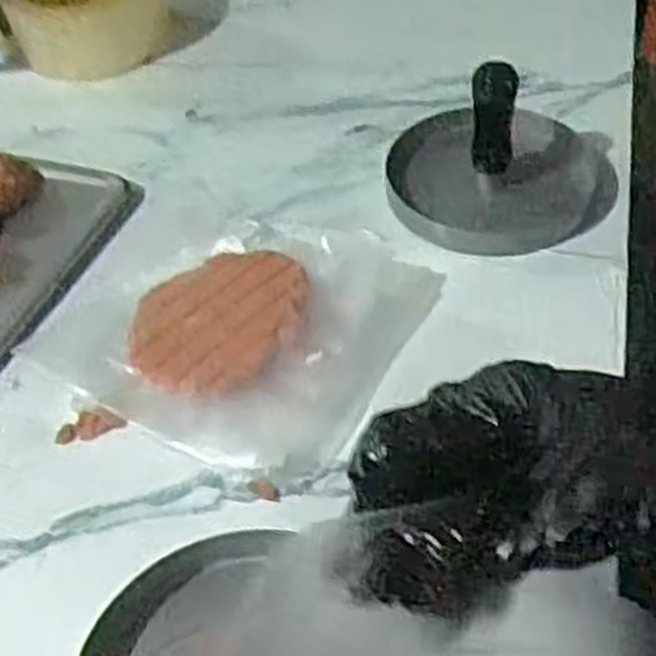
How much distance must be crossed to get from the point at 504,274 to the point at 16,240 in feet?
0.816

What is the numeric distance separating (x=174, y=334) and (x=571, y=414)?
21.5cm

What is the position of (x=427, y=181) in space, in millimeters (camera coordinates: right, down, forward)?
(52, -77, 506)

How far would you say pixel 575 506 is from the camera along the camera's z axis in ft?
0.820

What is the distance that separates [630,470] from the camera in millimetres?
254

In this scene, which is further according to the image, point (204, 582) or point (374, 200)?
point (374, 200)

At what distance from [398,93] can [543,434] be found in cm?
36.9

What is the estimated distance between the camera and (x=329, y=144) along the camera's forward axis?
554 mm

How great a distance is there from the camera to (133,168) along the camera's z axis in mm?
546

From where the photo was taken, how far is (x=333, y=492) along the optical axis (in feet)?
1.289

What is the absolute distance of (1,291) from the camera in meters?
0.480

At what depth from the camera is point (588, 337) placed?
0.448m

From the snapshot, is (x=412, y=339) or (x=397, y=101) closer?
(x=412, y=339)

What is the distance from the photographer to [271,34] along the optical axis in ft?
2.002

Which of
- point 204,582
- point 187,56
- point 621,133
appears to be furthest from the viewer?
point 187,56

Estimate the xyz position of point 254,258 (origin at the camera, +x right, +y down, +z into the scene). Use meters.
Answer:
(-0.035, -0.033, 0.457)

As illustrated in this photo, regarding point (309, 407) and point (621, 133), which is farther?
point (621, 133)

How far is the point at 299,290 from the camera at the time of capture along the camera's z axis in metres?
0.438

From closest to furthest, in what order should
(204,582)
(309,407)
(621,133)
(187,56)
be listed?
1. (204,582)
2. (309,407)
3. (621,133)
4. (187,56)

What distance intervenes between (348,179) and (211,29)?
0.614 feet

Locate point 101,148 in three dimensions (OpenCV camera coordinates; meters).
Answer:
(-0.131, -0.104, 0.554)

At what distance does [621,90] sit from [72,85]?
33.8cm

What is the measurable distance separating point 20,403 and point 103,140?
0.192 metres
